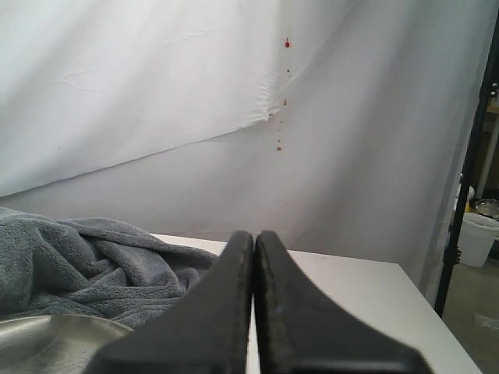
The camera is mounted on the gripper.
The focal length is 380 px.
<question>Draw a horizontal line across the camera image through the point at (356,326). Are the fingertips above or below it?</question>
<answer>above</answer>
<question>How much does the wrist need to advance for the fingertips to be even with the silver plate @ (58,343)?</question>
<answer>9.0 inches</answer>
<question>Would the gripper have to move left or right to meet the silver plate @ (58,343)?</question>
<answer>left</answer>
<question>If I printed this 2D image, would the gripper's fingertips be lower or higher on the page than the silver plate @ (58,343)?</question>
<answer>higher</answer>
